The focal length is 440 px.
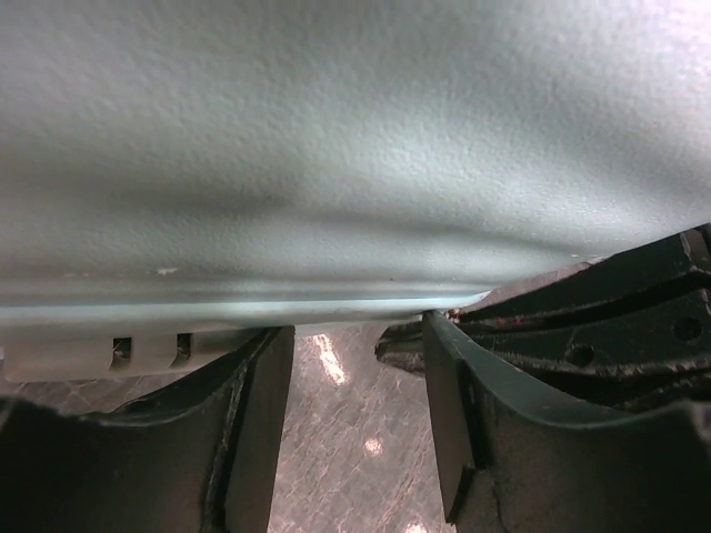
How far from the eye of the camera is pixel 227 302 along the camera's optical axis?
104 millimetres

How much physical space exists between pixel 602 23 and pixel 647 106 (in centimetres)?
1.8

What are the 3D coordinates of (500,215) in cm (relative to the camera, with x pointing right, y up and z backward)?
(2.7, 1.0, -8.6)

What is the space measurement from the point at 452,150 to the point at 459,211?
0.060 ft

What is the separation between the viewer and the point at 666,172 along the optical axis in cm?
8.0

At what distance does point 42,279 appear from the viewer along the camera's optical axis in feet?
0.261

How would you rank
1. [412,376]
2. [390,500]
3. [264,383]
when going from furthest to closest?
[412,376] → [390,500] → [264,383]

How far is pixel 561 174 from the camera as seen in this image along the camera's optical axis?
0.249 ft

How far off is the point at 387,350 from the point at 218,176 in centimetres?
13.7

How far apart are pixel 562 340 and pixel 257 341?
10.6 centimetres

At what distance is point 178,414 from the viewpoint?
66 millimetres

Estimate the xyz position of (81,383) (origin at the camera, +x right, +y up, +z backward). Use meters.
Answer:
(-0.125, -0.051, -0.192)

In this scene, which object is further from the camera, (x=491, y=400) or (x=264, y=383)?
(x=264, y=383)

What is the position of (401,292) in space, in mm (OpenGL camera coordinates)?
(11, -7, -123)

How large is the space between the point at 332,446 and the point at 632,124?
24.4 centimetres

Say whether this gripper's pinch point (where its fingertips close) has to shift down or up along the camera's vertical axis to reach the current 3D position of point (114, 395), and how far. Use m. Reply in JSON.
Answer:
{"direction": "down", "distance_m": 0.041}

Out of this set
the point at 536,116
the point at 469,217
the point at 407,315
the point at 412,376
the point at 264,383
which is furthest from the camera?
the point at 412,376

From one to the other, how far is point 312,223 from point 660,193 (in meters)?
0.069

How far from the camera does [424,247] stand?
95 mm

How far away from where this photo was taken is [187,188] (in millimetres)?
65

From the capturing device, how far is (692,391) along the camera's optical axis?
5.16 inches

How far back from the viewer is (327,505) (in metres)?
0.252

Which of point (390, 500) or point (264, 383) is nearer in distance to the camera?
point (264, 383)

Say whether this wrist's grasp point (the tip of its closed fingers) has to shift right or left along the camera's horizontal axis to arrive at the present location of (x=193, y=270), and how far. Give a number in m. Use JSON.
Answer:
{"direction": "left", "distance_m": 0.032}

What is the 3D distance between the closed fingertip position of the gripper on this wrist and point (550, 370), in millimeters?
69

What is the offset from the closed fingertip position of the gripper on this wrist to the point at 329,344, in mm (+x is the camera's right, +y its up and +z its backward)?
(-19, -31, -134)
